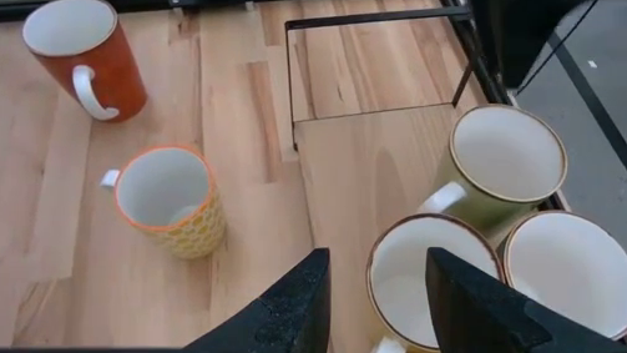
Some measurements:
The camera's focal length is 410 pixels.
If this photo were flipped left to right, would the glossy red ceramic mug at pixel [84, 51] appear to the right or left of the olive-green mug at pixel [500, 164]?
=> Right.
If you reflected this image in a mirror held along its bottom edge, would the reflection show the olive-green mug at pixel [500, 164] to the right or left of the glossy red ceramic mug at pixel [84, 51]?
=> Right.
